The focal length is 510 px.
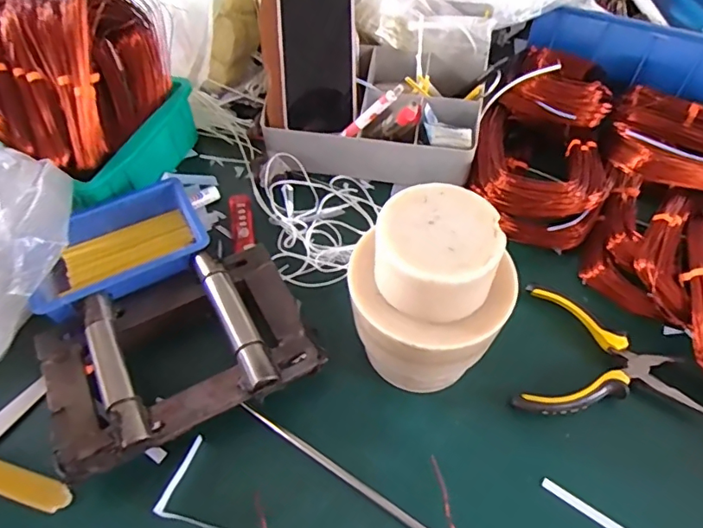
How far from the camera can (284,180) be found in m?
0.53

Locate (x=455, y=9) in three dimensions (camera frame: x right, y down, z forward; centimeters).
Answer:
(11.0, -27.0, 53.8)

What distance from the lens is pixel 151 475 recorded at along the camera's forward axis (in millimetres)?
372

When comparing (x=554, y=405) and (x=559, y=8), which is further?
(x=559, y=8)

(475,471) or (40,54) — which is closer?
(475,471)

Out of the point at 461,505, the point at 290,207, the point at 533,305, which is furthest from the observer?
the point at 290,207

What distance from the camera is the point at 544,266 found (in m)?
0.49

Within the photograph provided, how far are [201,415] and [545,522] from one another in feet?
0.83

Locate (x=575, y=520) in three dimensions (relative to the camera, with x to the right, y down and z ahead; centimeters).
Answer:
(15.4, 17.7, 34.8)

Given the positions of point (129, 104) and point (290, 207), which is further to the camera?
point (129, 104)

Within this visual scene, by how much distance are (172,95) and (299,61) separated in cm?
14.1

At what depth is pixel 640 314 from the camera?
45.1 centimetres

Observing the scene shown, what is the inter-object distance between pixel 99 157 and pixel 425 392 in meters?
0.38

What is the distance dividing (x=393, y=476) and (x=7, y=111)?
0.47 metres

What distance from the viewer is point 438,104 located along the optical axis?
20.50 inches

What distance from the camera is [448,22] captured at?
510 mm

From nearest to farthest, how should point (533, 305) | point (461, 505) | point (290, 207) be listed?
point (461, 505) < point (533, 305) < point (290, 207)

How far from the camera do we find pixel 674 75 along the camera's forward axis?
61.4cm

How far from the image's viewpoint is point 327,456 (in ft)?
1.23

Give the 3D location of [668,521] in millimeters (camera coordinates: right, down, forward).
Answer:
(221, 179, 351)

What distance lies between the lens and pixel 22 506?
357mm

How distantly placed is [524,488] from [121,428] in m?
0.28

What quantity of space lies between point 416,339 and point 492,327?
50 millimetres
